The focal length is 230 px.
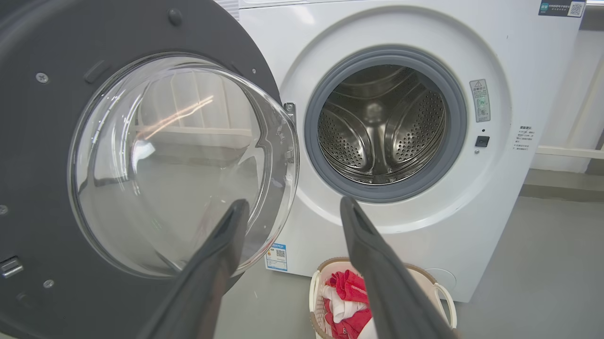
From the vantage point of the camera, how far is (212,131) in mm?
321

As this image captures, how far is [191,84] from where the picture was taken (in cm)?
27.6

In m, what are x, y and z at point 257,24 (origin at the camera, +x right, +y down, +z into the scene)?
(-0.093, -0.318, 0.453)

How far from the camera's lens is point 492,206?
49.4cm

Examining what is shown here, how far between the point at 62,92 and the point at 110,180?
8.4 cm

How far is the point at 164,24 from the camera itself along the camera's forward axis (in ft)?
0.789

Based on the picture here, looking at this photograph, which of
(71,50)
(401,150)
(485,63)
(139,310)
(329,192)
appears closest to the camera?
(71,50)

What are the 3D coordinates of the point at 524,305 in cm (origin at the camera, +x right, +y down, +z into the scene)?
(63.3, 35.4, 63.1)

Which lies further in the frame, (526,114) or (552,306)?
(552,306)

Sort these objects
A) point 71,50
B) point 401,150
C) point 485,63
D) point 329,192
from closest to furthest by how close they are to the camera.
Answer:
point 71,50, point 485,63, point 329,192, point 401,150

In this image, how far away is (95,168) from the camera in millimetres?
206

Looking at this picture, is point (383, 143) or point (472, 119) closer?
point (472, 119)

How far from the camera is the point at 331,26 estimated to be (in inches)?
16.86

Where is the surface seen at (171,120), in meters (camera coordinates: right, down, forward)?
(-0.156, -0.073, 0.268)

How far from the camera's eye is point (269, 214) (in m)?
0.410

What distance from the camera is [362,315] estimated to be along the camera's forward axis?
1.765ft

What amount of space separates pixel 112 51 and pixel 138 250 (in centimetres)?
20.4

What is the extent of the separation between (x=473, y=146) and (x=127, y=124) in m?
0.581

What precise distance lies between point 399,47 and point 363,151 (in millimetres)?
478

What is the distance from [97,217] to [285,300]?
0.581m

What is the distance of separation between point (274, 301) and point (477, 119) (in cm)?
68.1

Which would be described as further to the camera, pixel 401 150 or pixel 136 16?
pixel 401 150

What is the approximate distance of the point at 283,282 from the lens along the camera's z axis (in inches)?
29.07
